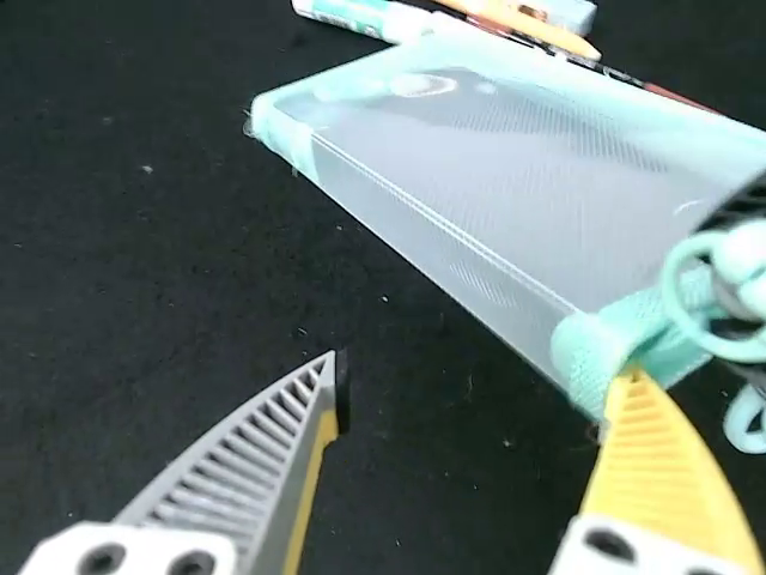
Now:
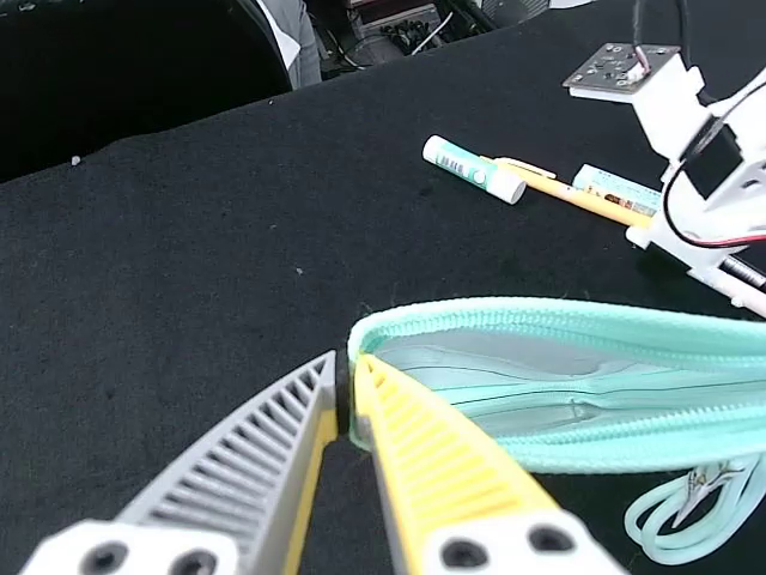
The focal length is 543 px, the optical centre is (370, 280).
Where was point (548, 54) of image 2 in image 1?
out of view
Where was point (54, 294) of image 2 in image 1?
out of view
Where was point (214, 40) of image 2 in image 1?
out of view
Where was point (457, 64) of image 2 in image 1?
out of view
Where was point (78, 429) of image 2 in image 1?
out of view
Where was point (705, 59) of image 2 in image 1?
out of view
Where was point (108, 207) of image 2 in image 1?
out of view
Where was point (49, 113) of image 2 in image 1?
out of view
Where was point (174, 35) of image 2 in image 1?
out of view
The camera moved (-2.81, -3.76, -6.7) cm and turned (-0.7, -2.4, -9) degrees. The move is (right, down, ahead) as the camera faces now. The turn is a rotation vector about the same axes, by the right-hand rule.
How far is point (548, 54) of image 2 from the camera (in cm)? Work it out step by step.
Same point in image 1: out of view, so can't triangulate
Depth by eye ≈ 41.3 cm
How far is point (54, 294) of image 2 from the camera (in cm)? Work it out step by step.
Same point in image 1: out of view, so can't triangulate
Depth by eye ≈ 36.2 cm
